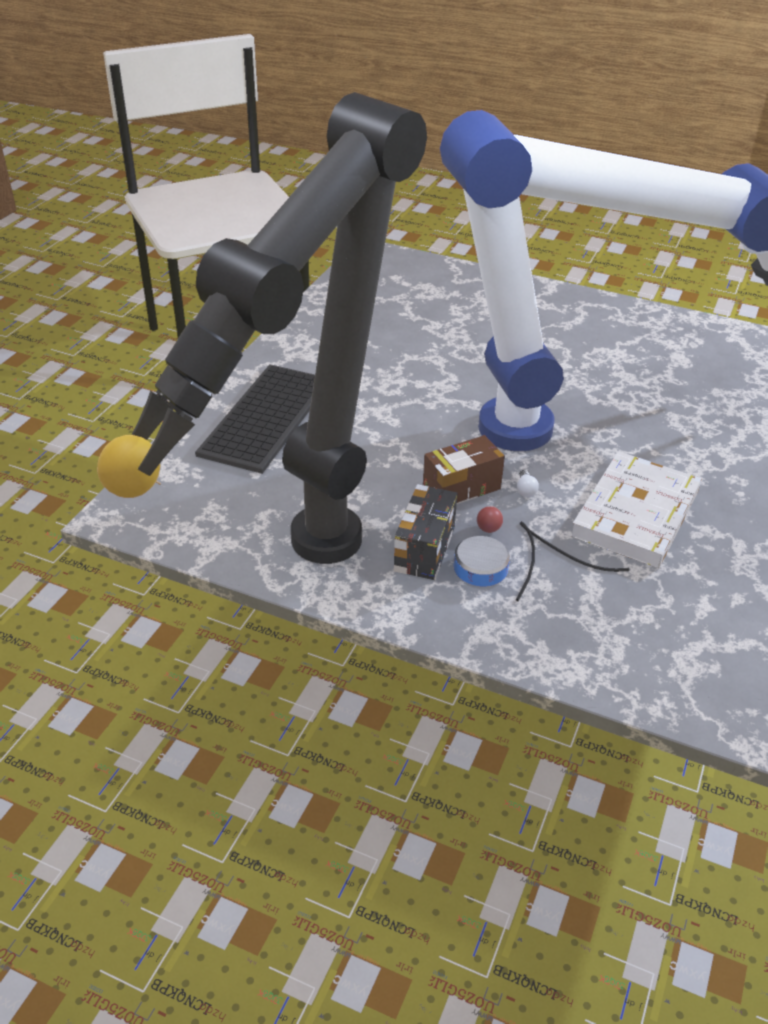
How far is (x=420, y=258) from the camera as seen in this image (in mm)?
2361

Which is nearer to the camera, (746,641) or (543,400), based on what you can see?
(746,641)

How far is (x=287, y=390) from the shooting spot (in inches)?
75.53

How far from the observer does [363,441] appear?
1.832 m

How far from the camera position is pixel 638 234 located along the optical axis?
3862 mm

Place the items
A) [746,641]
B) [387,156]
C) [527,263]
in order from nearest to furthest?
[387,156] < [746,641] < [527,263]

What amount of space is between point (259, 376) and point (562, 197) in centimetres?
69.1

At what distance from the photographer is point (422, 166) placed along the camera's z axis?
4.291 metres

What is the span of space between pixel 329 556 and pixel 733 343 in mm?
1050

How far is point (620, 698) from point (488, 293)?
67.3cm

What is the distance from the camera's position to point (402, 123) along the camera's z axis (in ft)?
4.070

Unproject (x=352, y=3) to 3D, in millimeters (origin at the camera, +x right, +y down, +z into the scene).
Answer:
(-123, -1981, 3971)

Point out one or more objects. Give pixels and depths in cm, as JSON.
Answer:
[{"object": "box", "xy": [425, 532], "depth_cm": 153.7}]

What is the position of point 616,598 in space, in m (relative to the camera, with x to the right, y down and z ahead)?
(0.353, 0.131, 1.547)

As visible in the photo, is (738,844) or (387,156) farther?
(738,844)

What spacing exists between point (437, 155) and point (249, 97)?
1.449 metres

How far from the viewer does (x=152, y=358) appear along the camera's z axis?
10.365 ft

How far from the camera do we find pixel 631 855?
1.912 m
